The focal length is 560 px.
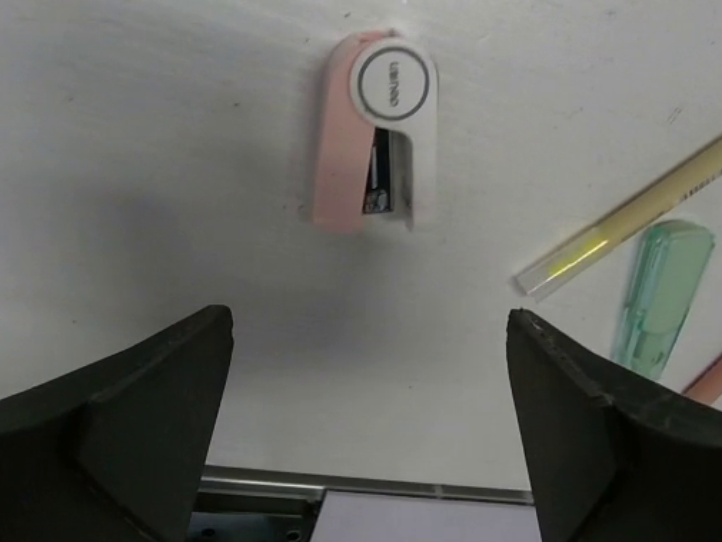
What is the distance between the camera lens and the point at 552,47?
0.185 metres

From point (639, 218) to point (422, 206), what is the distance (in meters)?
0.094

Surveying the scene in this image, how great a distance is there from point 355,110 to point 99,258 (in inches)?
4.25

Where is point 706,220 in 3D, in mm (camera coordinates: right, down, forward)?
(146, -21, 228)

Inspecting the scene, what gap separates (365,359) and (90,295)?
0.359 feet

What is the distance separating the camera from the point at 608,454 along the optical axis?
7.7 centimetres

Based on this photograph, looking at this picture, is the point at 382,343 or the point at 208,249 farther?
the point at 382,343

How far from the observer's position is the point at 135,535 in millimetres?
98

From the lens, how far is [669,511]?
6.1cm

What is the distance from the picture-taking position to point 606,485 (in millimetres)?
78

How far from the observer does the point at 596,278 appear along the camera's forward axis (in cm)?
23.5

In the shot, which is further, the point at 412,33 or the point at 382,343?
the point at 382,343

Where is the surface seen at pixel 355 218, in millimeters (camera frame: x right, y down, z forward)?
(-2, -17, 184)

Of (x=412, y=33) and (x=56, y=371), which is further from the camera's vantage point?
(x=56, y=371)

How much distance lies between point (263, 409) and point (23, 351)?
96mm

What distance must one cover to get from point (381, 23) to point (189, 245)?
10.1 centimetres

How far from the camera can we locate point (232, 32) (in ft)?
0.564

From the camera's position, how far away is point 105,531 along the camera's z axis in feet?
0.290

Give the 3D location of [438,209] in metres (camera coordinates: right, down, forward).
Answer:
(0.029, -0.023, 0.210)

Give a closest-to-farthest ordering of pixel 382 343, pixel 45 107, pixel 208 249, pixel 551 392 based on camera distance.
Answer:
pixel 551 392 < pixel 45 107 < pixel 208 249 < pixel 382 343

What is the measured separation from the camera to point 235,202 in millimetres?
199

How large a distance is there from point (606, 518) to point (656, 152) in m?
0.172

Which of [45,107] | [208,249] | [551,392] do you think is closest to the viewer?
[551,392]
